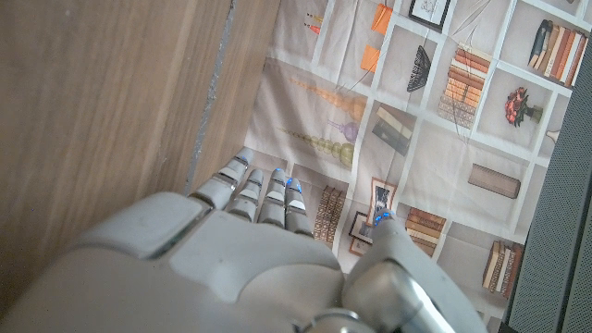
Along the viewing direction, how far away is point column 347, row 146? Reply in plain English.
Roughly 51.1cm from the viewpoint.

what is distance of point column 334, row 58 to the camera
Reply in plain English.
Approximately 50.1cm.

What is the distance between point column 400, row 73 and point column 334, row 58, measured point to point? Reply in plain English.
approx 17.1cm

